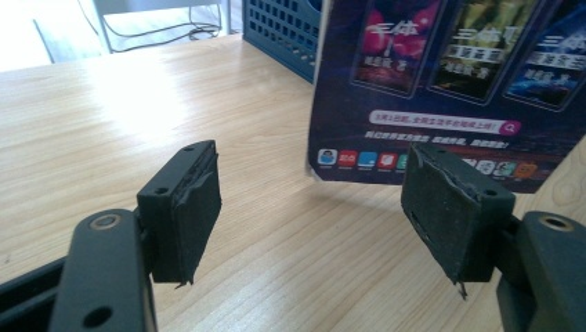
Question: Depth check: which is nearer the camera, the spot at pixel x=300, y=49 or the spot at pixel x=72, y=21?
Answer: The spot at pixel x=300, y=49.

Question: Depth check: which is nearer the camera, the spot at pixel x=191, y=212 or the spot at pixel x=140, y=130?
Answer: The spot at pixel x=191, y=212.

Question: Depth check: which is nearer the camera, the spot at pixel x=513, y=126 or the spot at pixel x=75, y=33?
Answer: The spot at pixel x=513, y=126.

Question: what's the real distance the spot at pixel x=140, y=130 to the spot at pixel x=46, y=233
Roughly is fine.
Answer: 12cm.

